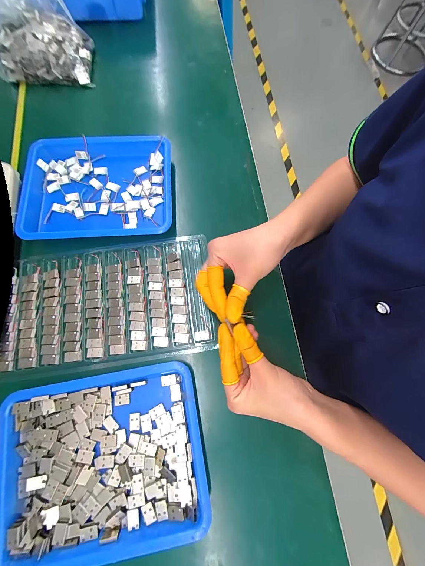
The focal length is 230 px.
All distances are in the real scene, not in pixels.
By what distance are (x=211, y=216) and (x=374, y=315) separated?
0.259m

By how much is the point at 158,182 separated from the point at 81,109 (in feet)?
0.981

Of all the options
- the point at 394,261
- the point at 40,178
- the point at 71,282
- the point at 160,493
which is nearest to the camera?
the point at 394,261

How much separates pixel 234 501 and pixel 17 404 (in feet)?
0.886

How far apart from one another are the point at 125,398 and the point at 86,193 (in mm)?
299

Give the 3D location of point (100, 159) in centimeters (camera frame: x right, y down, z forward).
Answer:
(-18.5, -20.5, 38.3)

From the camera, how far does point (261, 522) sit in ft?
0.847

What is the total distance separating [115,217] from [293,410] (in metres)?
0.339

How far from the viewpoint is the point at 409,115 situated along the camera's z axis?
20.1cm

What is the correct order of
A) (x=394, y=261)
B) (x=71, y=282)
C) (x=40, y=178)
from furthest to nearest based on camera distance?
(x=40, y=178) → (x=71, y=282) → (x=394, y=261)

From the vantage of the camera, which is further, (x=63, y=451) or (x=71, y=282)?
(x=71, y=282)

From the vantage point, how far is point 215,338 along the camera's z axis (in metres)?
0.302

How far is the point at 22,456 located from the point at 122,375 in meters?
0.138

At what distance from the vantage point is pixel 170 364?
276mm

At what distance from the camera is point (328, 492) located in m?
0.265

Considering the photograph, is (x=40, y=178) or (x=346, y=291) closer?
(x=346, y=291)

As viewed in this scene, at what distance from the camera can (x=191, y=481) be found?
0.824ft

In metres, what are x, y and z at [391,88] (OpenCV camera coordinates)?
(1.129, -1.230, 1.459)

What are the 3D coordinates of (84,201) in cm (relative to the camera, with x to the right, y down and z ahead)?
(-19.5, -12.5, 35.3)

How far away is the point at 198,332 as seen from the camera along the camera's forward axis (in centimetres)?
30.4

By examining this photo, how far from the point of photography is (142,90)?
0.457 m

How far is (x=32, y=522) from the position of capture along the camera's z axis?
9.44 inches
